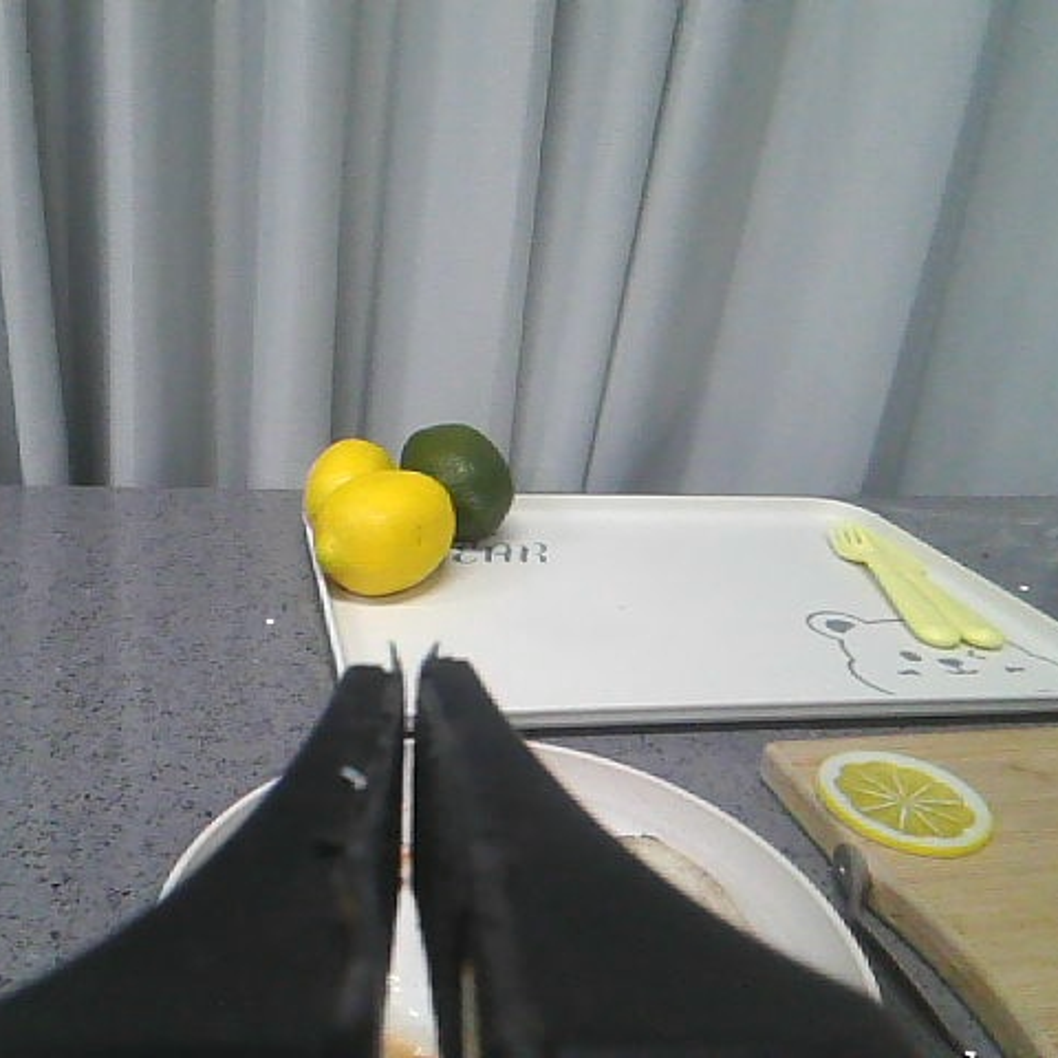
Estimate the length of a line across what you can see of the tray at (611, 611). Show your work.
Actual size ≈ 38.5 cm
Edges: (325, 610), (1034, 610)
Size in the image = 1034 - 325 = 709 px
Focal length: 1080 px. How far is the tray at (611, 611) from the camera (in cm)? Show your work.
Depth = focal length · actual size / size in the image = 1080 · 38.5 / 709 = 58.6 cm
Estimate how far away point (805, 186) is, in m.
0.772
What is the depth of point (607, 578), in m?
0.619
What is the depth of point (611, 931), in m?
0.067
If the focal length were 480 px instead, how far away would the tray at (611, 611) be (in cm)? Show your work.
Depth = focal length · actual size / size in the image = 480 · 38.5 / 709 = 26.1 cm
